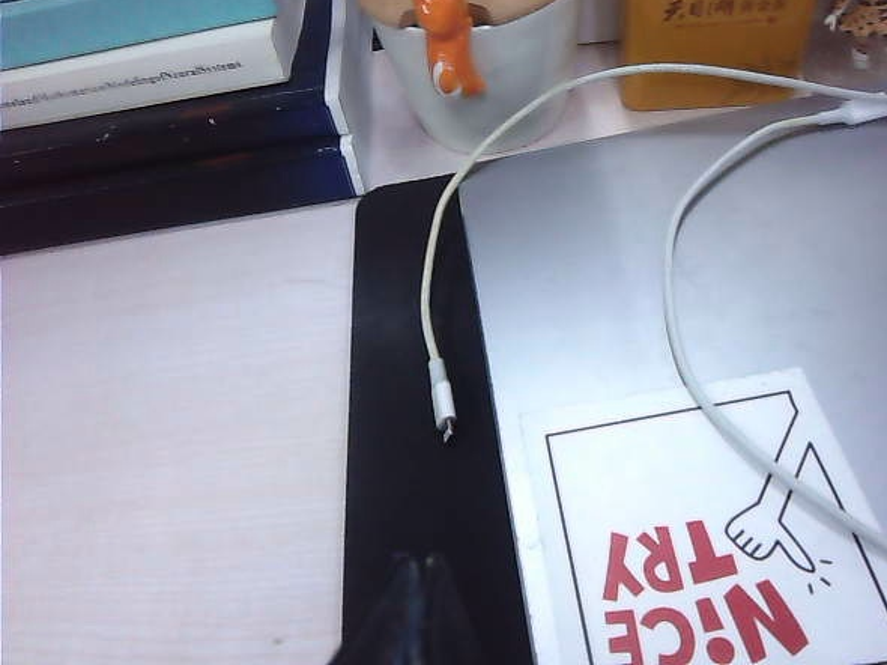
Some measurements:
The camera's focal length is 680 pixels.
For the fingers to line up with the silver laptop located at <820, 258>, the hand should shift 0.12 m to the right.
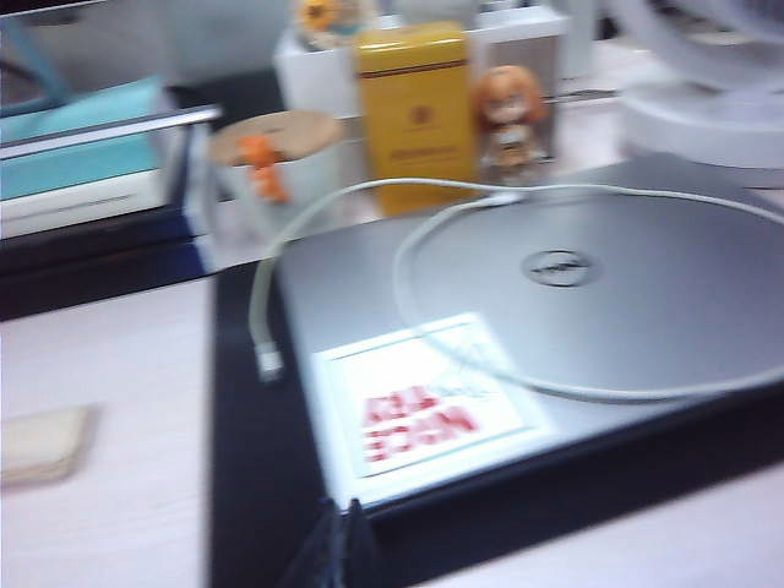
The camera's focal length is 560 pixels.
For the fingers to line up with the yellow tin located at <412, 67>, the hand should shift 0.01 m to the right.
